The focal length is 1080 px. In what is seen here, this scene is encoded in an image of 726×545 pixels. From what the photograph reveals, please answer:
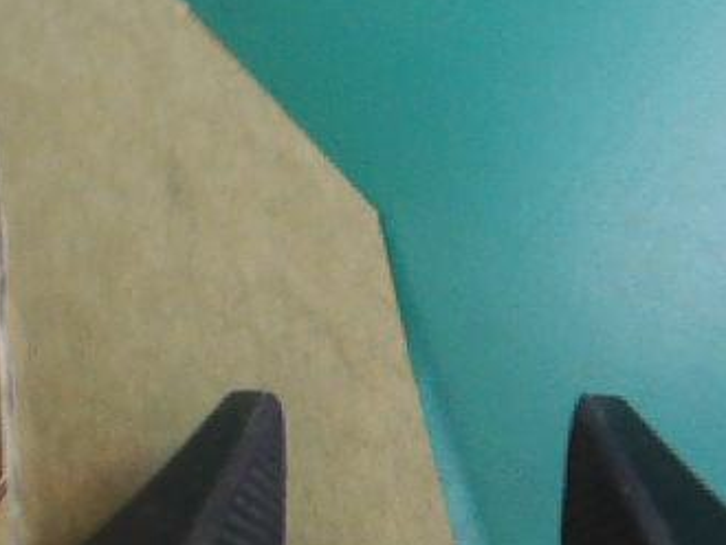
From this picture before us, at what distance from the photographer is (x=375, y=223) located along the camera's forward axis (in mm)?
285

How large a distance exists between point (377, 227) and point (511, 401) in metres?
0.057

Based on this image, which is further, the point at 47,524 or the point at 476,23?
the point at 476,23

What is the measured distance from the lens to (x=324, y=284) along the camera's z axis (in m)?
0.223

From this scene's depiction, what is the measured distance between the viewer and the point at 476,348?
274mm

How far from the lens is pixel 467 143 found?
284 mm

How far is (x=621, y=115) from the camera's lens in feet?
0.886

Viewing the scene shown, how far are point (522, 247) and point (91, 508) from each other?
0.177 meters

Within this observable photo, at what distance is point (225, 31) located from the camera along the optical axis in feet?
1.022

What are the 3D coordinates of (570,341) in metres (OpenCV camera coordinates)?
(0.051, 0.017, 0.266)

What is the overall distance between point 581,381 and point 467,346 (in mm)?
30

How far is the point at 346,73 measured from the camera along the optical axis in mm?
298

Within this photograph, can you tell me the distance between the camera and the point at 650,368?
25.8 cm

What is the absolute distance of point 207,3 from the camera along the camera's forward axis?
31.5 cm

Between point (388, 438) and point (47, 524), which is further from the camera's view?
point (388, 438)

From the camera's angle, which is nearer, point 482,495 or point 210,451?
point 210,451

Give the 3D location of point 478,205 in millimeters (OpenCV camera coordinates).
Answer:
(30, -17, 281)

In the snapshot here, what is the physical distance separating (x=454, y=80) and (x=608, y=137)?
4.5 cm

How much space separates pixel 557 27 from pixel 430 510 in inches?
5.00

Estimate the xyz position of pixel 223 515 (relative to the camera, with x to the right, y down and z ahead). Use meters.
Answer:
(-0.012, 0.020, 0.094)
